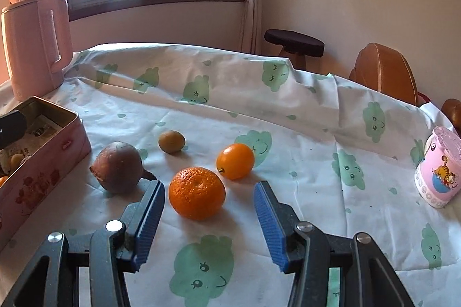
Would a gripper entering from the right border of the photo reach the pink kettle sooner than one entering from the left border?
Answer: no
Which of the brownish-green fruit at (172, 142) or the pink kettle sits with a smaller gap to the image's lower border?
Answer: the brownish-green fruit
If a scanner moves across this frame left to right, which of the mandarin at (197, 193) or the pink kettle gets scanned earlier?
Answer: the pink kettle
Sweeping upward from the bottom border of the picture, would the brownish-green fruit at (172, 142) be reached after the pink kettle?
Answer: no
